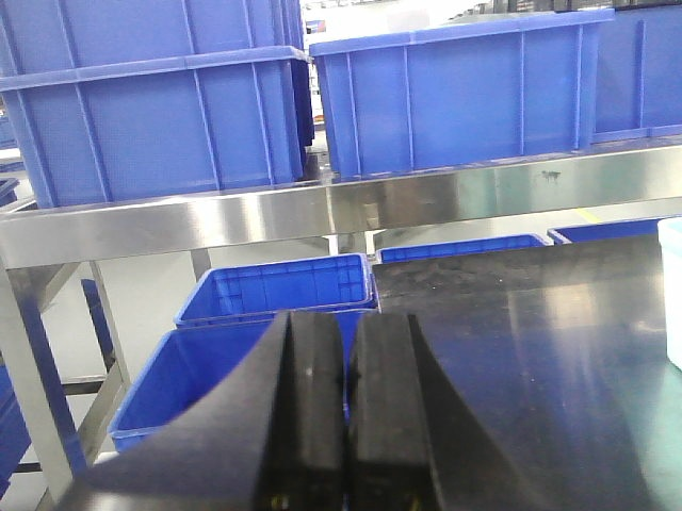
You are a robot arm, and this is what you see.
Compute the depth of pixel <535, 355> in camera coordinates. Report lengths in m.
0.402m.
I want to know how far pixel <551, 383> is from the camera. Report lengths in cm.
36.8cm.
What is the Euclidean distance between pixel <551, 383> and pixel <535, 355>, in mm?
36mm.
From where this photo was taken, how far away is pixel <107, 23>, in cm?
57.0cm.
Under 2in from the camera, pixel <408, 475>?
No.
